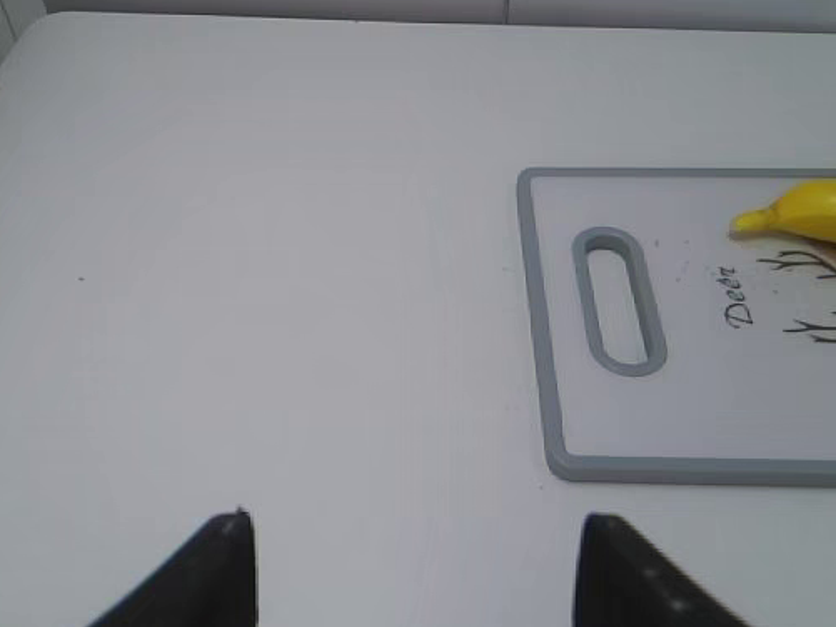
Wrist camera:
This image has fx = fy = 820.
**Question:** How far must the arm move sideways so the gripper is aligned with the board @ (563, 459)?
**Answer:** I'd say 2.9 in to the right.

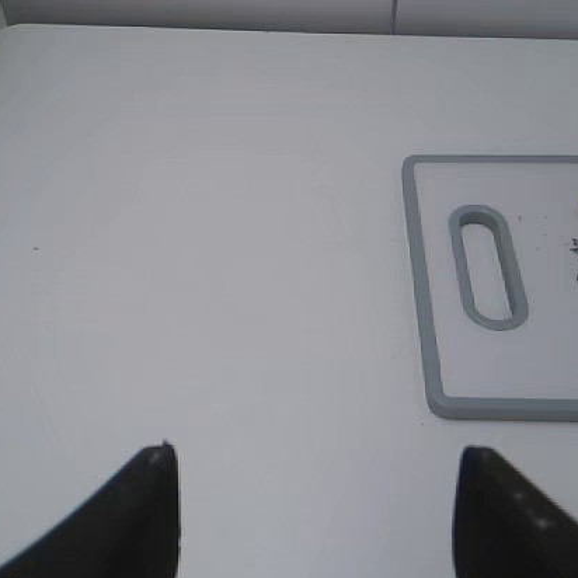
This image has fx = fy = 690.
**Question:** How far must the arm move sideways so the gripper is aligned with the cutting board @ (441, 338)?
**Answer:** I'd say 3.1 in to the right.

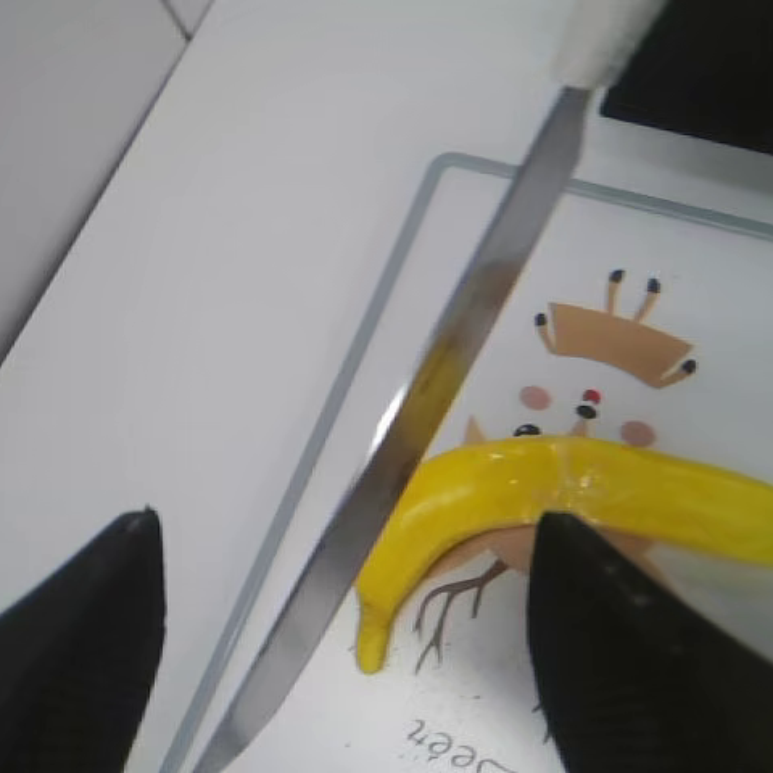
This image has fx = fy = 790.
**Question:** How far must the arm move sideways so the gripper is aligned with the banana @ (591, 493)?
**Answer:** I'd say 3.7 in to the right.

